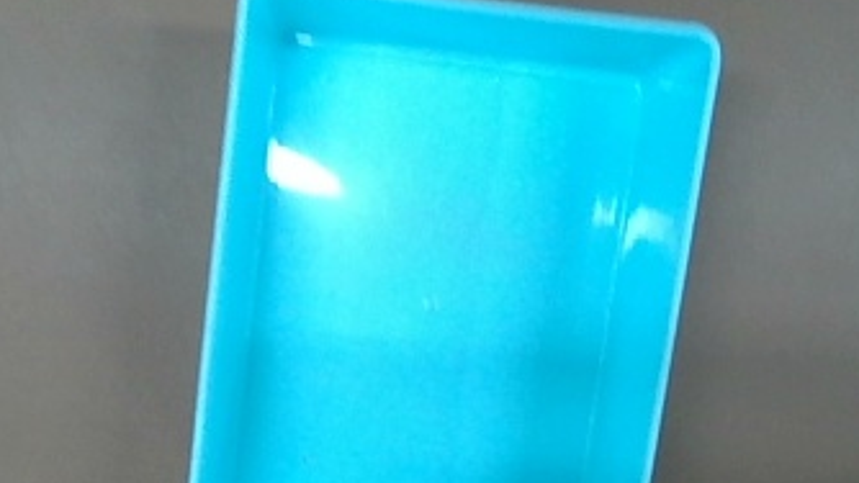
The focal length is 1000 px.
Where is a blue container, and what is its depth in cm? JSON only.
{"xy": [459, 193], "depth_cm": 60.4}
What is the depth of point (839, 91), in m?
0.597
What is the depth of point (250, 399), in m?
0.622
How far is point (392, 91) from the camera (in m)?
0.595
